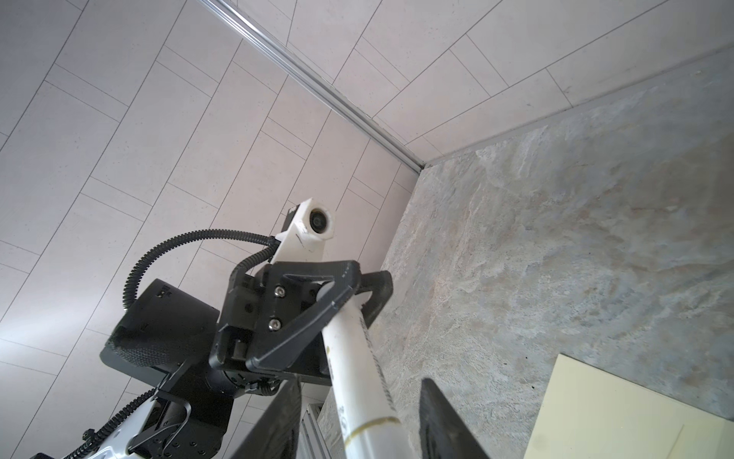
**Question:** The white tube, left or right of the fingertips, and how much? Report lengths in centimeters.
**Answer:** right by 0.9 cm

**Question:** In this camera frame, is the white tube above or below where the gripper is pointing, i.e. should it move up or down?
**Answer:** down

